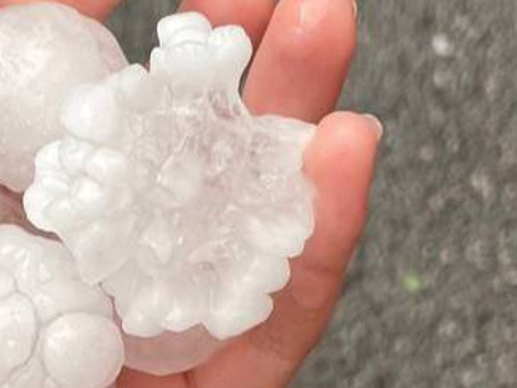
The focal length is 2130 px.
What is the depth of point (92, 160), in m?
0.28
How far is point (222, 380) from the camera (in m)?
0.32
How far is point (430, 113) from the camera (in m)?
0.40
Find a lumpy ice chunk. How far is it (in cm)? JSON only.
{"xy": [176, 187], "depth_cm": 28.5}
